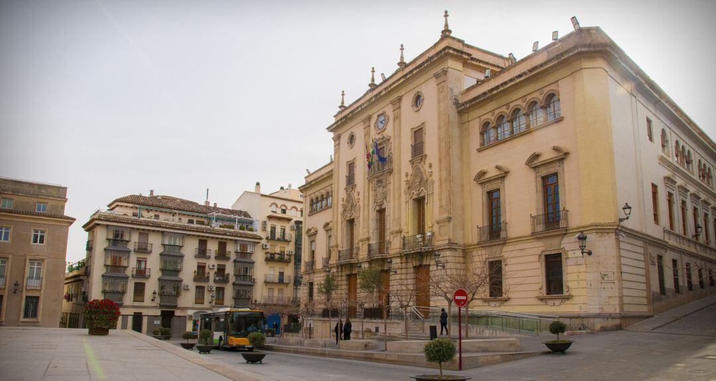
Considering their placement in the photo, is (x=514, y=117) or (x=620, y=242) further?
(x=514, y=117)

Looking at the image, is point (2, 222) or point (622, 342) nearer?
point (622, 342)

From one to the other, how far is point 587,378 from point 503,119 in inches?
730

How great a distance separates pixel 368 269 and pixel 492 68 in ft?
47.9

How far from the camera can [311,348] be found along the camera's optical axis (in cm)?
2803

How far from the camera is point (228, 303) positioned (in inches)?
2359

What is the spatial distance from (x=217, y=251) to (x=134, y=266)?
8.63 meters

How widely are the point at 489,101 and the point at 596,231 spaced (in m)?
9.92

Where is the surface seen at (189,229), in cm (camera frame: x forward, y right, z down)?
(5866, -1711, 400)

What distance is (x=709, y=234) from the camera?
3666 centimetres

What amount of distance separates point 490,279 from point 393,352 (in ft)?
31.8

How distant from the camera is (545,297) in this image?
84.8 feet

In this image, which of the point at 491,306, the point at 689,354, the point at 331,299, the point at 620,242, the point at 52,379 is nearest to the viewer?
the point at 52,379

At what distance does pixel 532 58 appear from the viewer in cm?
2875

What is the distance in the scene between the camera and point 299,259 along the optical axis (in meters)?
67.7

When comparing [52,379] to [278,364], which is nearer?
[52,379]

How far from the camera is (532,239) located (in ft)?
89.8

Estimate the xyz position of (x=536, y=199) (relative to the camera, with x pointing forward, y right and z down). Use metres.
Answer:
(27.59, 8.49, 0.43)

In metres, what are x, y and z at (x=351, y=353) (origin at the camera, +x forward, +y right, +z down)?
(23.75, -0.26, 6.68)

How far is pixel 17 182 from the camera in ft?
163

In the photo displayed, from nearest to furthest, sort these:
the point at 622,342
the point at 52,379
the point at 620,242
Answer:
the point at 52,379 < the point at 622,342 < the point at 620,242

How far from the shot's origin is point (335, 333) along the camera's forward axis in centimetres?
3278

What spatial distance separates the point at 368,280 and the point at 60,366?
2285cm
